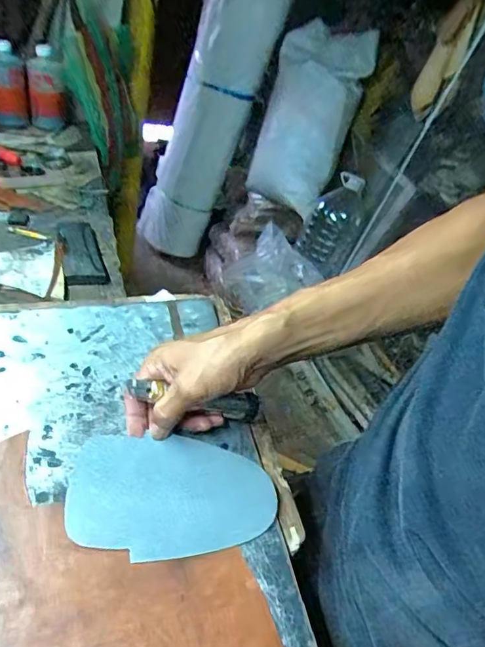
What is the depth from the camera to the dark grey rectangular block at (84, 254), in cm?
68.4
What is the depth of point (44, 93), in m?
0.99
